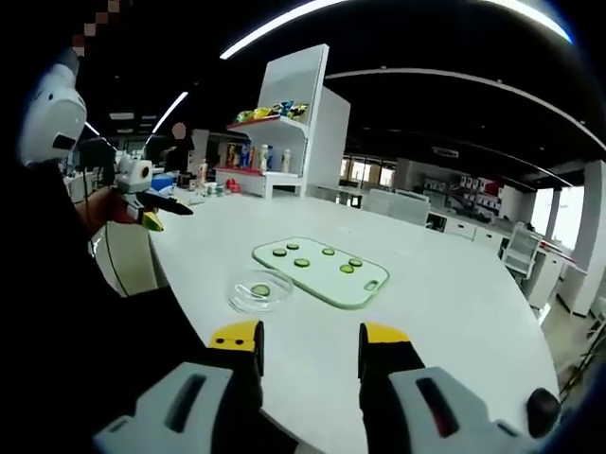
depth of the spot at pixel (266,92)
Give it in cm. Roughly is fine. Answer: I'd say 154 centimetres.
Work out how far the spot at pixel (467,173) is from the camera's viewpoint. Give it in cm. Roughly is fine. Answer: The spot at pixel (467,173) sits about 433 centimetres away.
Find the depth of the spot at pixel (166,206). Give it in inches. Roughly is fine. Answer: 14 inches from the camera.
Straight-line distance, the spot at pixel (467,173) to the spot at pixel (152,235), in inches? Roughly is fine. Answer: ~252 inches
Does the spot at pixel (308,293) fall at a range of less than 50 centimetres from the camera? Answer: yes
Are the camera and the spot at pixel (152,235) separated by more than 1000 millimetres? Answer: no
